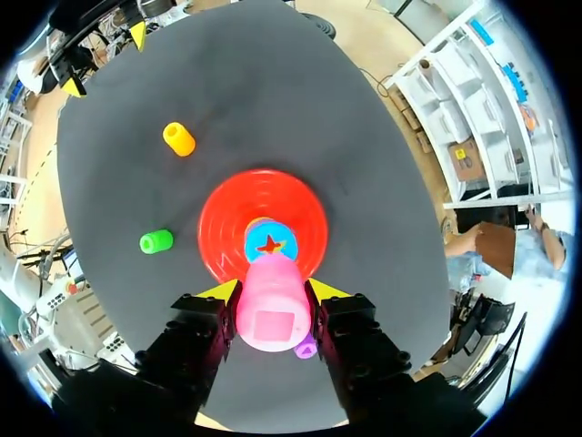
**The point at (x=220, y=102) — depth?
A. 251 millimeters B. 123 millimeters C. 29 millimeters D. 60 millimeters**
A

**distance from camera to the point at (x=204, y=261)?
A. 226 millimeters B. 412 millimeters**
A

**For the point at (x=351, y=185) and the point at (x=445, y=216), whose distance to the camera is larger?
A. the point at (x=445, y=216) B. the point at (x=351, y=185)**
A

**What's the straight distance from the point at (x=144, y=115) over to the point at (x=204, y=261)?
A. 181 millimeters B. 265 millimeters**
B

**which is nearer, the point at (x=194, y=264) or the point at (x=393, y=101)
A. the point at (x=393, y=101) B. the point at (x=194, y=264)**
B

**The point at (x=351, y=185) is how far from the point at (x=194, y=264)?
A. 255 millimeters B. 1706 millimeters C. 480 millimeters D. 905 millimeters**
A

